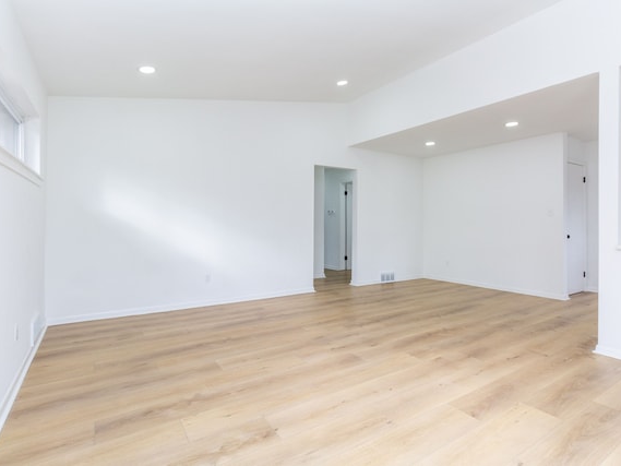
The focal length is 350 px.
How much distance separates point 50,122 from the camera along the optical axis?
3798 mm

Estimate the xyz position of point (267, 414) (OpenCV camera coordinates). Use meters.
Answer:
(-0.24, 1.03, 1.97)

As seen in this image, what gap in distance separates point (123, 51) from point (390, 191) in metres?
4.64

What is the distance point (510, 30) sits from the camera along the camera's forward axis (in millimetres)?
3382

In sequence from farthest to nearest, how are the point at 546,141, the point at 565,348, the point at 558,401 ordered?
the point at 546,141 > the point at 565,348 > the point at 558,401

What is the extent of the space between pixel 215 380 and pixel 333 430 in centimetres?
99

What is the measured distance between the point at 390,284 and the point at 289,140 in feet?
9.94

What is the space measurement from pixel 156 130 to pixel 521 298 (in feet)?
17.9

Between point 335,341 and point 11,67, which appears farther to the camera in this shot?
point 335,341

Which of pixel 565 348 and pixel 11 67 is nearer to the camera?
pixel 11 67

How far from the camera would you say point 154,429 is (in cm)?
183

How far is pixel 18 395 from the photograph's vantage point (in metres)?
2.20

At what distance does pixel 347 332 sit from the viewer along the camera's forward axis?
347 cm

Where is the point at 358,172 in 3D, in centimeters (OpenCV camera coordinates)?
(82, -103, 595)

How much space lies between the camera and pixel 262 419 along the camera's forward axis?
1.92 m

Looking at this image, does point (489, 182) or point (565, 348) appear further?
point (489, 182)

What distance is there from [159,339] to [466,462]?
272 centimetres

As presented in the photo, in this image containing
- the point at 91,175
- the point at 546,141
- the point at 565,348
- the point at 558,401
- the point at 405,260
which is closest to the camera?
the point at 558,401

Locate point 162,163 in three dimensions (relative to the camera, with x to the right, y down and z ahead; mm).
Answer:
(-1852, -871, 4317)

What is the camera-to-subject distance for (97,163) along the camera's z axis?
400 centimetres

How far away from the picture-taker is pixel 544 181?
16.8ft

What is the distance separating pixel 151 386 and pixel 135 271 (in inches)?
87.6

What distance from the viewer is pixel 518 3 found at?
9.74ft
